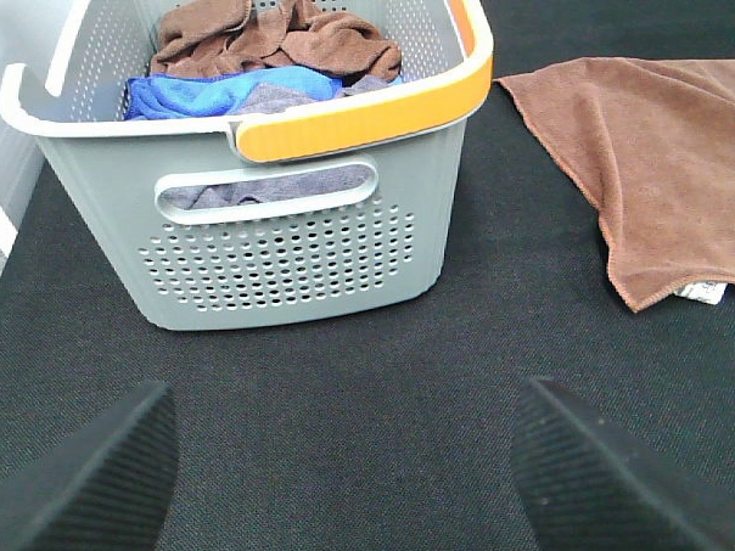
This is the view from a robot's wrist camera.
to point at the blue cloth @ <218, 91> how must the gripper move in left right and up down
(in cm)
9.7 left / 2.9 up
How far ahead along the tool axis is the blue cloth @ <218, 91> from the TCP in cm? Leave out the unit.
41.5
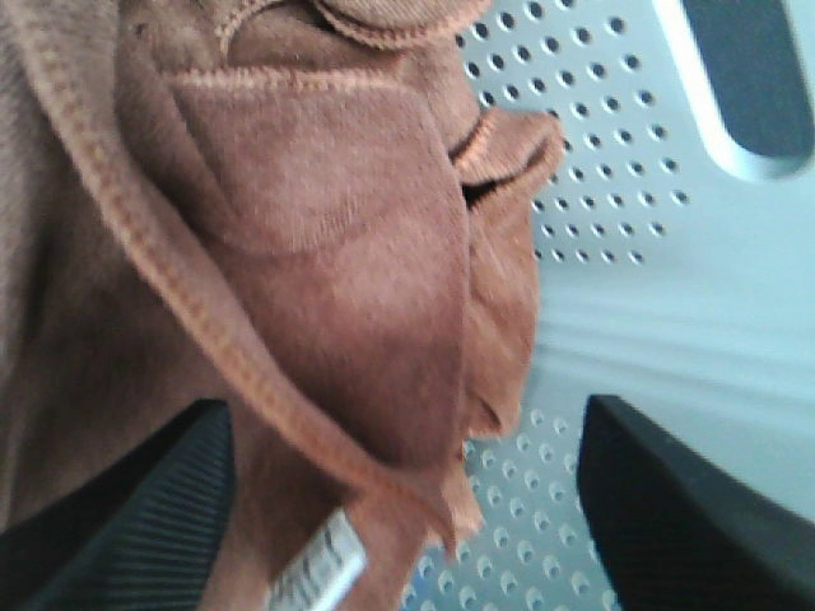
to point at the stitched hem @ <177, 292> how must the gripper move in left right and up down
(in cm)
4.2 left / 2.9 up
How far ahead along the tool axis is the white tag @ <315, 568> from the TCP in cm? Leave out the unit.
1.0
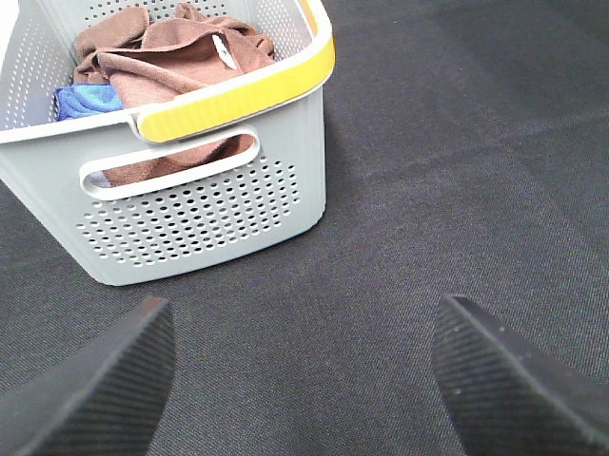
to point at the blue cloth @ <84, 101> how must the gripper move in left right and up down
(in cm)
21.7 left / 0.2 up
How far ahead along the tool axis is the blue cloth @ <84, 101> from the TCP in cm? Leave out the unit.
39.0
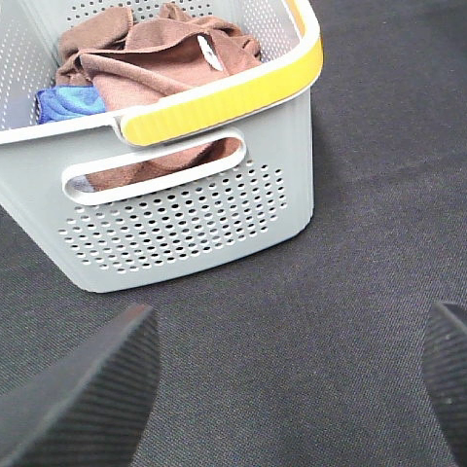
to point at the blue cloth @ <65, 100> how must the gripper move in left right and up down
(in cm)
21.8 left / 0.5 up
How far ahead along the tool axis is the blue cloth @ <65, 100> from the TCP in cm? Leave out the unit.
39.2
